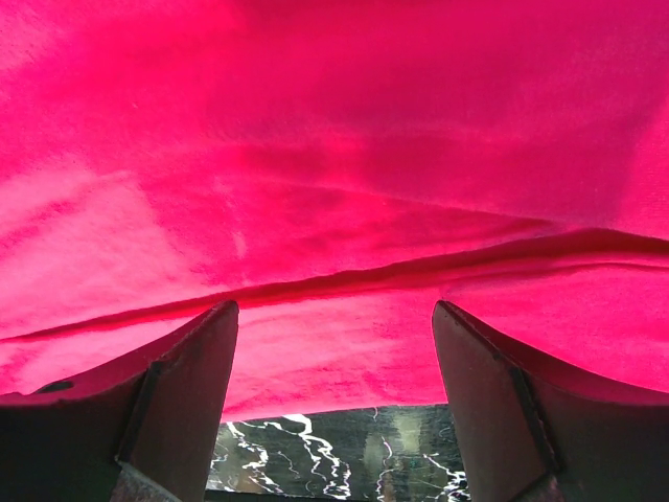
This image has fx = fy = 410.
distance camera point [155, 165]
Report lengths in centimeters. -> 12.1
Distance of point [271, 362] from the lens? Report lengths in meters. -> 0.194
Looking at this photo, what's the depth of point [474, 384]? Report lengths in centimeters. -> 10.6
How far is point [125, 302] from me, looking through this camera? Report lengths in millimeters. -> 167
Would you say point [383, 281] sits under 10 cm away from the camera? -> no
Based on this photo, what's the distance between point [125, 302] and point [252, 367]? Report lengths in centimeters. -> 6.5
